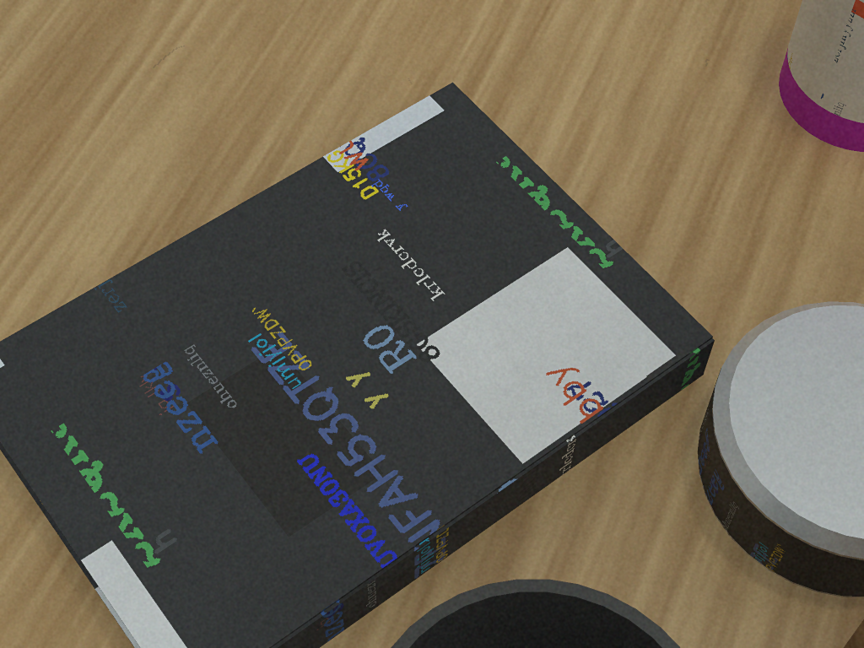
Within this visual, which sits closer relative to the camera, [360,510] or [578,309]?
[360,510]

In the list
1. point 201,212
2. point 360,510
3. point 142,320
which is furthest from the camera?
point 201,212

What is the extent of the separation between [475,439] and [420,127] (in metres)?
0.120

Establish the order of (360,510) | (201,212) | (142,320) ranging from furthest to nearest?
(201,212)
(142,320)
(360,510)

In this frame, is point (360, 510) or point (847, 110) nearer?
point (360, 510)

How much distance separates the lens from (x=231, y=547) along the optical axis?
40.3 centimetres

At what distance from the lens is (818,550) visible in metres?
0.396

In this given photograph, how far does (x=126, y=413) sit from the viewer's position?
16.75 inches

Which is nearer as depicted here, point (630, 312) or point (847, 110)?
point (630, 312)

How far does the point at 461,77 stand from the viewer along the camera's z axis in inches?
20.78

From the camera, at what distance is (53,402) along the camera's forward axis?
42.7cm

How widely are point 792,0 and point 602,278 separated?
16.9 centimetres

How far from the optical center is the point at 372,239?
1.511 ft

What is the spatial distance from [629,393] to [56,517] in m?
0.171

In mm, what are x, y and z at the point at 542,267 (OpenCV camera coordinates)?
(35, -18, 455)

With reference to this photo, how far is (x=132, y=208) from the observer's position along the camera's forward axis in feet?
1.620

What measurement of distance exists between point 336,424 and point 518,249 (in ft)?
0.279

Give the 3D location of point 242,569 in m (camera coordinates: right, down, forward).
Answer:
(-0.053, 0.068, 0.399)

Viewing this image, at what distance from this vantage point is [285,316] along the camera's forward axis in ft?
1.458

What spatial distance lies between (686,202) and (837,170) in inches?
2.23

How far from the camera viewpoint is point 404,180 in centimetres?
47.4

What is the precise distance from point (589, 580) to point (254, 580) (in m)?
0.098

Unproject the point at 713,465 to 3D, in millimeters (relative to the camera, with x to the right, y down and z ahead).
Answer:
(82, 41, 419)
